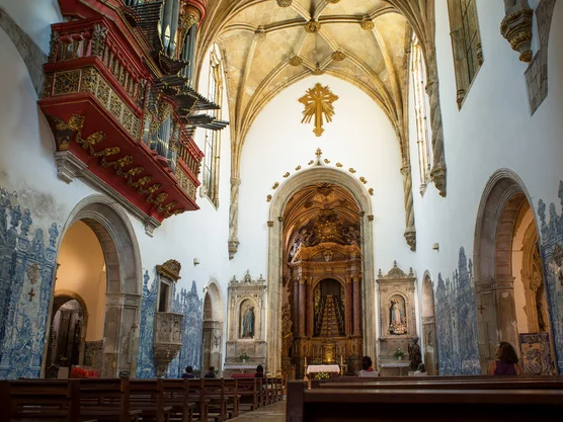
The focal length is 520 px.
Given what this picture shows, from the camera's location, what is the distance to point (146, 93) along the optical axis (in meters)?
10.1

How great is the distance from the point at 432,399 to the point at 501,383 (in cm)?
97

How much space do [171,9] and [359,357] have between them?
23.3 meters

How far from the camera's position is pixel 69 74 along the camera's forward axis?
26.3 feet

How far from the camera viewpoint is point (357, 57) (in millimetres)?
20371

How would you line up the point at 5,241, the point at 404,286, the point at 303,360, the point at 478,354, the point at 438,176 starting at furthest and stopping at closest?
the point at 303,360 → the point at 404,286 → the point at 438,176 → the point at 478,354 → the point at 5,241

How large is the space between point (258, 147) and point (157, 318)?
10734mm

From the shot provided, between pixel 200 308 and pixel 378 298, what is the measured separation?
21.3ft

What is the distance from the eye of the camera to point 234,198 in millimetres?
20321

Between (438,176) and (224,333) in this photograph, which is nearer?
(438,176)

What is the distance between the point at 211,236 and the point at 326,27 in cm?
896

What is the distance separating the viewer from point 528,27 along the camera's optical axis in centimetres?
727

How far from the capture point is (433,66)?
14.0 m

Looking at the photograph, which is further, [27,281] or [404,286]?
[404,286]

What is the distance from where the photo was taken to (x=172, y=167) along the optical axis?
1135 centimetres

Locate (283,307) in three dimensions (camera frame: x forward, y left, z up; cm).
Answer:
(3105, -9, -572)

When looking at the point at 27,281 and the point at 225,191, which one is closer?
the point at 27,281

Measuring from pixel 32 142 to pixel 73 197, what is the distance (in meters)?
1.42

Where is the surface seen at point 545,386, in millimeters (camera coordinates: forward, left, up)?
(2608, -1307, -868)

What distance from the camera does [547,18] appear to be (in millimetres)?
6754

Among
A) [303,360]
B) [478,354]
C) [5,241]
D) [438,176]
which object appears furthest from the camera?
[303,360]

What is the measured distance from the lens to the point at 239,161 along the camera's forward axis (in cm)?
2099

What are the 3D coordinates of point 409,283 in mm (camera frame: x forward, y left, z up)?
(18532, -4525, -2577)
